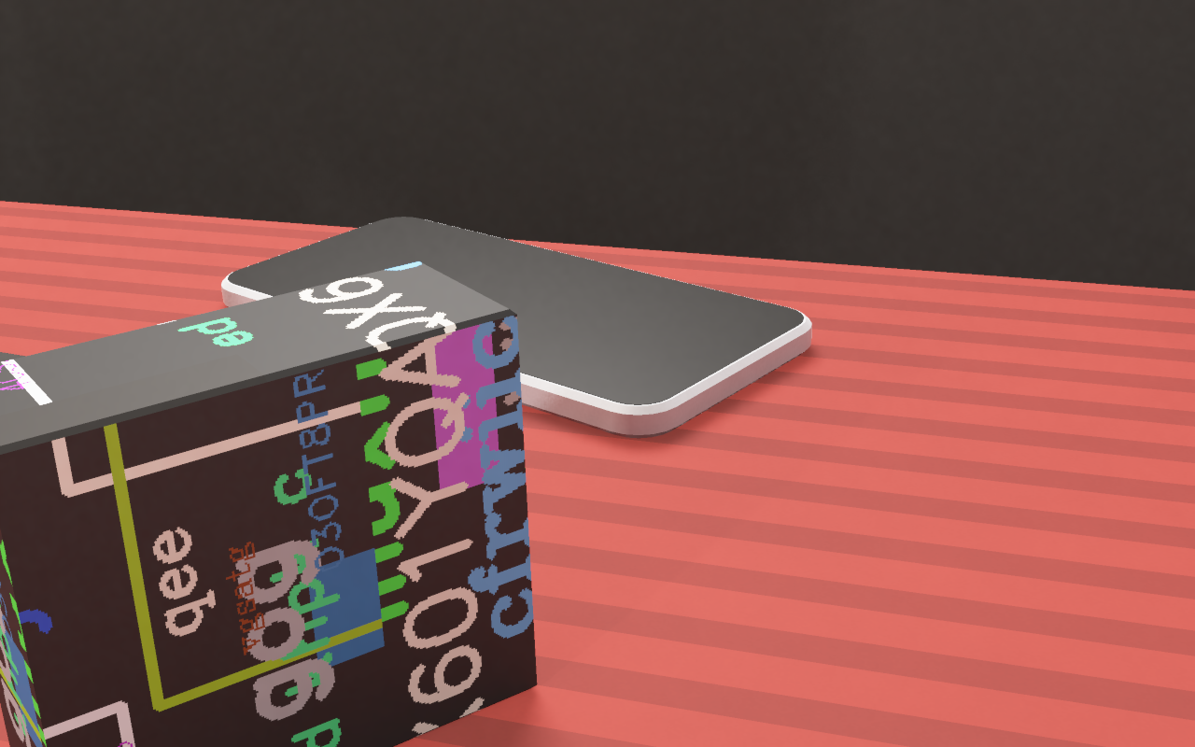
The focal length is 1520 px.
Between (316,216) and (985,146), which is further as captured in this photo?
(316,216)

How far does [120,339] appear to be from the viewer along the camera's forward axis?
0.223 metres

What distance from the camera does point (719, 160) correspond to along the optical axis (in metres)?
0.804

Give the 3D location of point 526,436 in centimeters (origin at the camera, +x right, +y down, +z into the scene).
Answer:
(-1.6, 1.4, 34.7)

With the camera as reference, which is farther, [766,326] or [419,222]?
[419,222]

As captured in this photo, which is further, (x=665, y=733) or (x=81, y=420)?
(x=665, y=733)

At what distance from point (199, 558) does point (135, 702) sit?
22 mm

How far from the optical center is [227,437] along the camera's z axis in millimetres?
208

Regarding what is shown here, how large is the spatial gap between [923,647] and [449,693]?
3.27 inches

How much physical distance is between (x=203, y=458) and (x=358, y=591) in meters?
0.035

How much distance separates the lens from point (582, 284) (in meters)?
0.414

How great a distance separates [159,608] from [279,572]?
1.8cm

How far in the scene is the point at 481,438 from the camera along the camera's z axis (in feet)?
0.765

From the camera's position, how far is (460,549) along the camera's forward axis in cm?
23.8

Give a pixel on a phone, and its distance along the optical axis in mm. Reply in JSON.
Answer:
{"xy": [570, 321], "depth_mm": 389}

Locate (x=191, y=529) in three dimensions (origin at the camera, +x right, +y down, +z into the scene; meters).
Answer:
(-0.056, 0.022, 0.209)

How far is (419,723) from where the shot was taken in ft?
0.800

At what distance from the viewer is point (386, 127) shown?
0.857 meters
